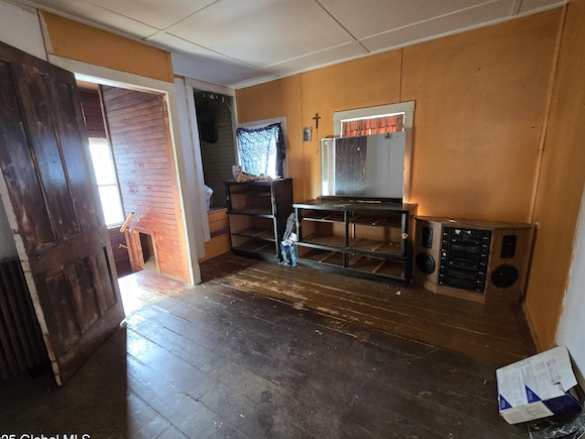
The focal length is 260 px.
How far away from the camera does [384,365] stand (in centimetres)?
175

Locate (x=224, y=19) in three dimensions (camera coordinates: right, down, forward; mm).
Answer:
(-553, -1630, 2118)

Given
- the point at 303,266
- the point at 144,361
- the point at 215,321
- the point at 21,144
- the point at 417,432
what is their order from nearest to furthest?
the point at 417,432 → the point at 21,144 → the point at 144,361 → the point at 215,321 → the point at 303,266

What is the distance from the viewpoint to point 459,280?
2.50 metres

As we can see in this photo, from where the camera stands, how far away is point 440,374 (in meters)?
1.65

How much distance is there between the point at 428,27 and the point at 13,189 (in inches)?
134

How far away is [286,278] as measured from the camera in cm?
321

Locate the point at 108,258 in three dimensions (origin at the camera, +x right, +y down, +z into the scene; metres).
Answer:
(-1.66, 0.36, 2.36)

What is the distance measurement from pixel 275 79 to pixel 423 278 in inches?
129

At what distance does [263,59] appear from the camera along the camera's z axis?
3.02 meters

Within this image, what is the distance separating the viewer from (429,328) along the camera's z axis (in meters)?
2.11

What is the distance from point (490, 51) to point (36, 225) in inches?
153

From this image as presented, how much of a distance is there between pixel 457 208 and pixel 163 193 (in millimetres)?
3371

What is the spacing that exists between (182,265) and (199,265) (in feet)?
0.79

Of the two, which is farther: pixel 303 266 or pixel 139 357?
pixel 303 266

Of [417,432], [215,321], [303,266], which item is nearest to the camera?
[417,432]

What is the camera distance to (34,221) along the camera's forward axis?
164 cm

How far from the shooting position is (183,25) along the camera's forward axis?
7.25 feet

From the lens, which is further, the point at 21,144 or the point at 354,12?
the point at 354,12

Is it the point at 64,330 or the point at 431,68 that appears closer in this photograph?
the point at 64,330

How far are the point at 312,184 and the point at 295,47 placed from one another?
5.40ft

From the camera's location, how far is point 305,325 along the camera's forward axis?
7.34 ft

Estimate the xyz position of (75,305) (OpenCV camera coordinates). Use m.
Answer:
(-1.58, 0.62, 1.90)
